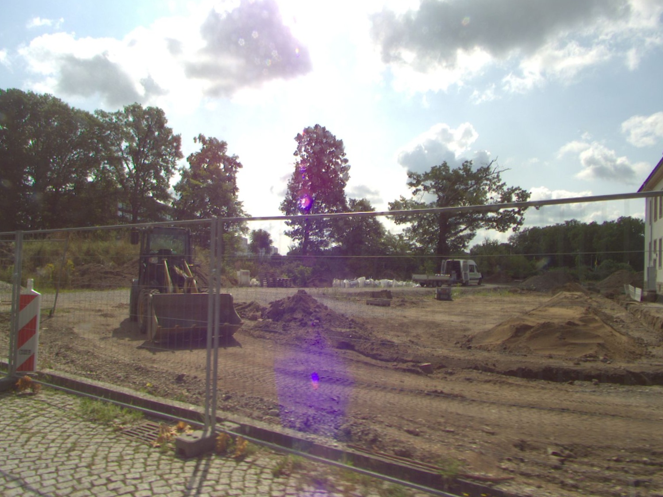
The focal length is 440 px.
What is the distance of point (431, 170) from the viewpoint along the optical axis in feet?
234

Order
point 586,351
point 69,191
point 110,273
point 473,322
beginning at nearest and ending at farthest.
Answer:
1. point 586,351
2. point 473,322
3. point 110,273
4. point 69,191

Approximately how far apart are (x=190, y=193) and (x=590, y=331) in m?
58.2

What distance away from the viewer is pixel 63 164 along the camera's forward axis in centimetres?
6543

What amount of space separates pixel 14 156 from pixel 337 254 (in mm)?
49396

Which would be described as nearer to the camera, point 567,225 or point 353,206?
point 567,225

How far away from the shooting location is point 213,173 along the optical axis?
230ft

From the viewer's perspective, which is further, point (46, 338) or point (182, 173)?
point (182, 173)

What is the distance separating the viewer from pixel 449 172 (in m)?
70.9

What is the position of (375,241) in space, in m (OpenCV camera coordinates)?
(5.34, -0.84, 54.19)

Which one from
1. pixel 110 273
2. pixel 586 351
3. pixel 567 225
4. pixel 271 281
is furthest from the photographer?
pixel 271 281

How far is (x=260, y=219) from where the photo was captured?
366 centimetres

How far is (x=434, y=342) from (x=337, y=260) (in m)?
45.8

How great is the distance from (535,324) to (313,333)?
5.96 meters

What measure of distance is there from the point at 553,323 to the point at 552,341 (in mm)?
714

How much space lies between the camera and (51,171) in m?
62.8

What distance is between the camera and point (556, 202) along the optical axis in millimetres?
2716

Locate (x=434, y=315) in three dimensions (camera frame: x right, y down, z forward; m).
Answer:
(4.73, 2.99, 20.38)

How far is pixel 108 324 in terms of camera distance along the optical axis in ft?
34.4

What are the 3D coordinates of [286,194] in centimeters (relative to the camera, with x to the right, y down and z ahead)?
(-685, -782, 6568)

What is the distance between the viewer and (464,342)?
12.7 meters

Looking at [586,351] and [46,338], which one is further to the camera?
[586,351]

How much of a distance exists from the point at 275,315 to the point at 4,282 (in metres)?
15.4
